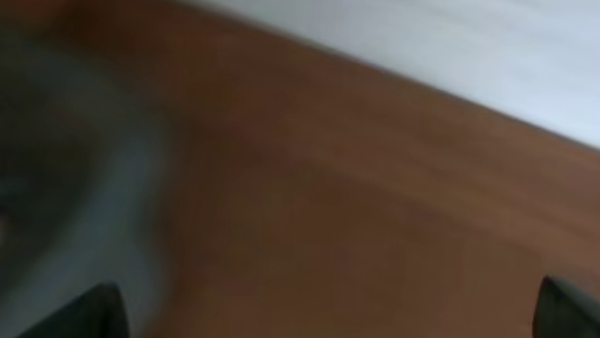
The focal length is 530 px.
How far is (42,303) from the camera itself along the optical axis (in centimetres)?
48.3

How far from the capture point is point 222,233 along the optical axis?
0.561m

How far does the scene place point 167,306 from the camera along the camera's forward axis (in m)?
0.528

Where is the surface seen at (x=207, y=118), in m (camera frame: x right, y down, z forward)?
(-0.108, -0.060, 0.626)

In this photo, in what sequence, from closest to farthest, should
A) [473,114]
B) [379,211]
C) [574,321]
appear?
[574,321], [379,211], [473,114]

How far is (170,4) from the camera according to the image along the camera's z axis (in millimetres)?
708

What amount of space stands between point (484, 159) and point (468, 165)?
0.022m

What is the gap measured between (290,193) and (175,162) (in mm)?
134

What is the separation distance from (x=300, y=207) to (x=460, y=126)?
217 mm

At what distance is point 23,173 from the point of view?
542 millimetres

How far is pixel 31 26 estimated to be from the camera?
67.3 cm

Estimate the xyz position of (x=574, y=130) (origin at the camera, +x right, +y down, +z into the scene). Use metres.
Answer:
(0.322, -0.045, 0.592)

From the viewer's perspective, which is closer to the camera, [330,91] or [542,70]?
[542,70]

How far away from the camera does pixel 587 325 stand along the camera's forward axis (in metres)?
0.077

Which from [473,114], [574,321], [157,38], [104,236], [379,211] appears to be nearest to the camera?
[574,321]

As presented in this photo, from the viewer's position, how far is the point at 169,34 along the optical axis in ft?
2.247

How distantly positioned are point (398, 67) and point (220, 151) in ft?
0.787

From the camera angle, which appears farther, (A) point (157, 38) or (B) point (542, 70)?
(A) point (157, 38)

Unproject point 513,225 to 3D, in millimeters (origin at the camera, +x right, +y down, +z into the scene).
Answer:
(233, 61, 564)

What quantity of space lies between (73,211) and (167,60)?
0.759 feet

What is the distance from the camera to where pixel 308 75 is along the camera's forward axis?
65.4 cm

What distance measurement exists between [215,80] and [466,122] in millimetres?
311
